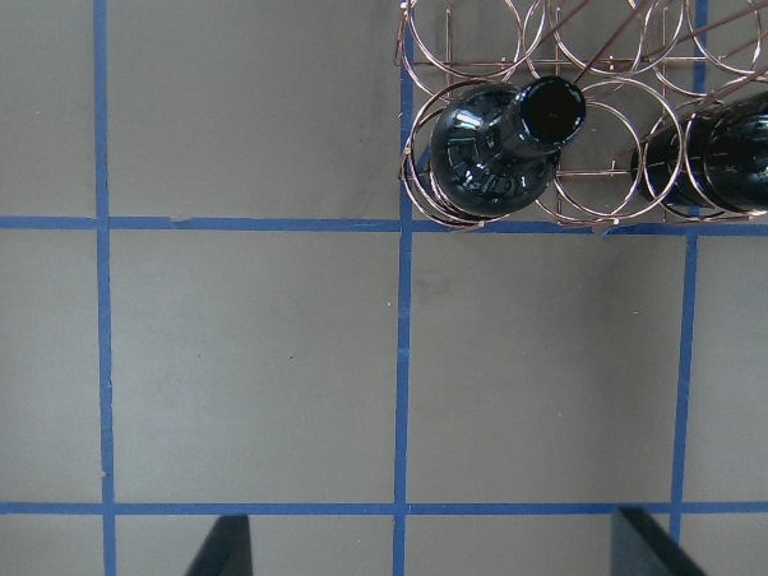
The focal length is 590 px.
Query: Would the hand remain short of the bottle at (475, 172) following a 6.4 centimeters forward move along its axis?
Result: yes
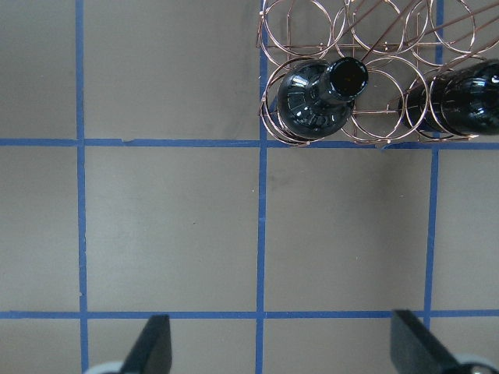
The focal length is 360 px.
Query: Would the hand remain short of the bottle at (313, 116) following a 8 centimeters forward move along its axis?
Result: yes
